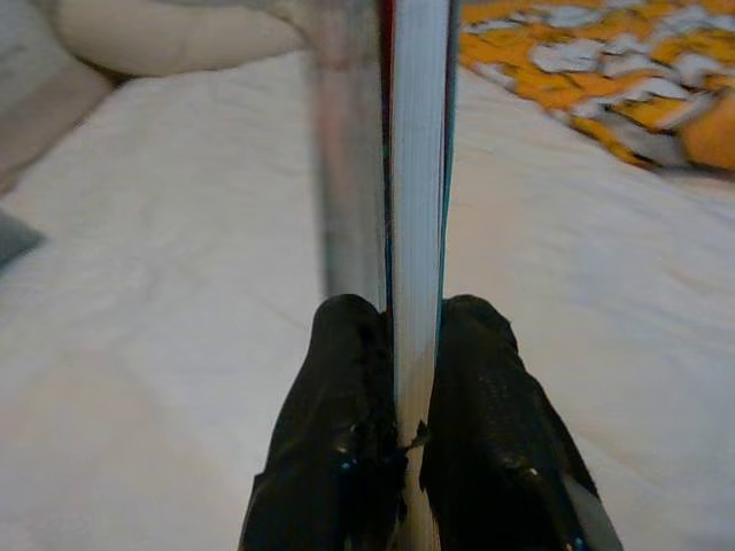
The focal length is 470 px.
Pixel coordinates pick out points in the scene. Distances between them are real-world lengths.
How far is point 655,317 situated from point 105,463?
375 millimetres

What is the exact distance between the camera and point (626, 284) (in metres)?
0.360

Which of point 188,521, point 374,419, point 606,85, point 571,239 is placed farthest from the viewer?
point 606,85

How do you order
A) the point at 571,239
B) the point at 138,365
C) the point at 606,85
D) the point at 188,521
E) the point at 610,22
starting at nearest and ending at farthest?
the point at 188,521, the point at 138,365, the point at 571,239, the point at 606,85, the point at 610,22

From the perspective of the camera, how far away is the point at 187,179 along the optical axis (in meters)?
0.590

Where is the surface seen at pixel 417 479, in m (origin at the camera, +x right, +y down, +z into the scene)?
(0.007, 0.031, 0.071)

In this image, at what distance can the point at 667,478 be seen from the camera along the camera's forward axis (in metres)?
0.252

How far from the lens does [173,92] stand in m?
0.904

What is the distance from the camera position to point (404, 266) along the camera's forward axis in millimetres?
70

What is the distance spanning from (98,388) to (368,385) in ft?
1.078

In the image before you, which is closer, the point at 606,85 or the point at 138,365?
the point at 138,365

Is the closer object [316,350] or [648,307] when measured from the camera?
[316,350]

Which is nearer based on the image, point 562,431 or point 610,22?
point 562,431

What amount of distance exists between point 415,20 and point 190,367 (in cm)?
31.8

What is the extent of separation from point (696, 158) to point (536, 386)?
49.7 cm

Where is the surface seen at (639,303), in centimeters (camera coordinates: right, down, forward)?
(19.9, 2.2, 34.3)

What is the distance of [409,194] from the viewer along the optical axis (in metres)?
0.067

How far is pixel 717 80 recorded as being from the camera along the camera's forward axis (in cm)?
59.4

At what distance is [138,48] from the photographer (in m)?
0.973

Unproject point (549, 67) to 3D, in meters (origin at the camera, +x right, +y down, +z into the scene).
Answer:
(0.291, -0.333, 0.750)

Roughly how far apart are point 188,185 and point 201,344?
0.968ft

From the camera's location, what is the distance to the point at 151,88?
3.097ft

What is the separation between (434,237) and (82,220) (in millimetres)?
573
